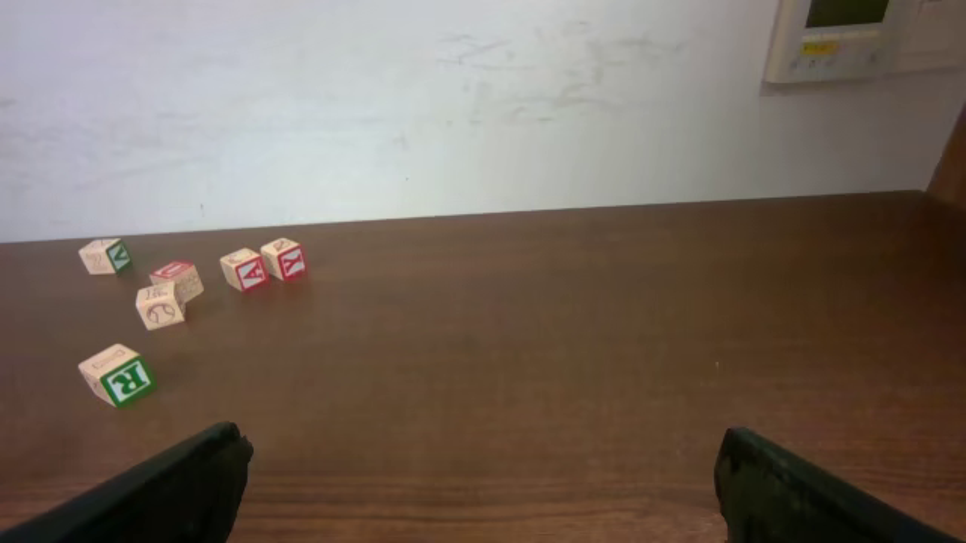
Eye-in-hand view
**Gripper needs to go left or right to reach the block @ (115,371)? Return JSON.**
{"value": "left"}

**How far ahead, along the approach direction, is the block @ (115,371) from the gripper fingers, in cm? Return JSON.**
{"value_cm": 21.2}

